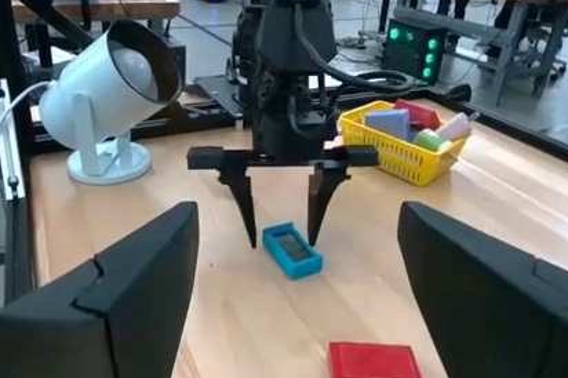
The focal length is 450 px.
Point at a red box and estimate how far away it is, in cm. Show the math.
Location: (372, 369)
Endpoints: (330, 369), (418, 369)
Size in pixels = 418 - 330 = 88 px
Real size: about 6.3 cm
Distance from the camera = focal length * real size / size in pixels = 450 * 6.3 / 88 = 32.2 cm
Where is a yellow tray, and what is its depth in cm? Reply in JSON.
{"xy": [407, 160], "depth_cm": 56.7}
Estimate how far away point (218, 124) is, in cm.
70.2
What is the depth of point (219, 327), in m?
0.356
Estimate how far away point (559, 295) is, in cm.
6.1
